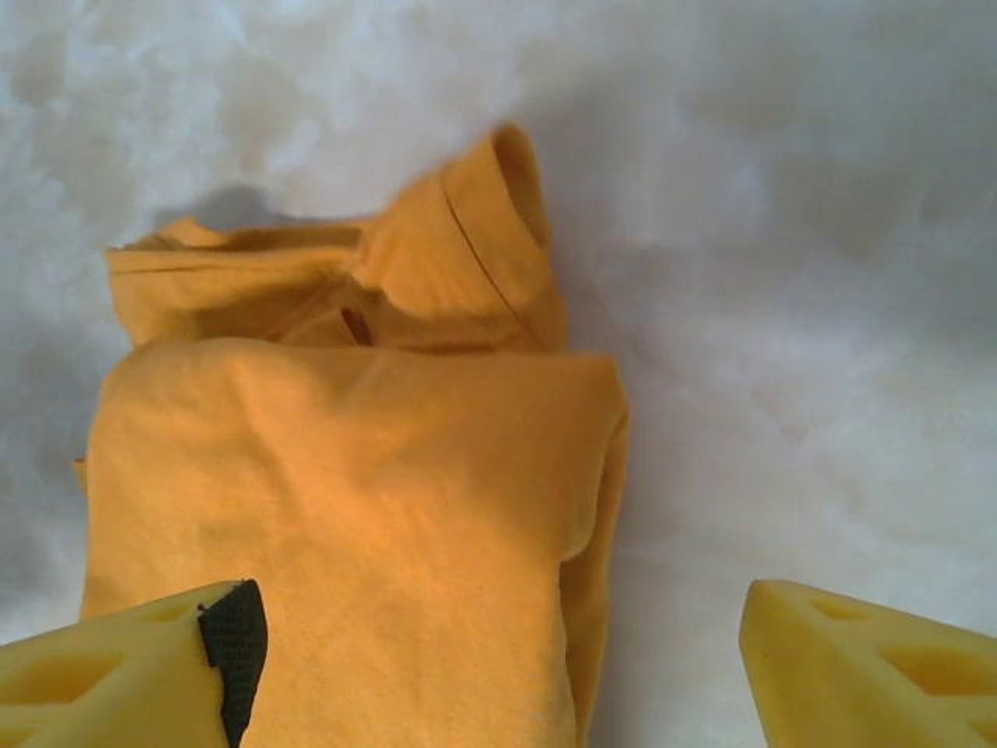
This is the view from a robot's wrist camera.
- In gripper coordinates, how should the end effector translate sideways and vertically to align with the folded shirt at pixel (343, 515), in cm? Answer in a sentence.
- The in-plane displacement from the gripper axis to the folded shirt at pixel (343, 515) amounts to 3.8 cm left and 2.1 cm down.
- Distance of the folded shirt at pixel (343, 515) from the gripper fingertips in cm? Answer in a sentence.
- The folded shirt at pixel (343, 515) is located 6.6 cm from the end effector's fingertips.
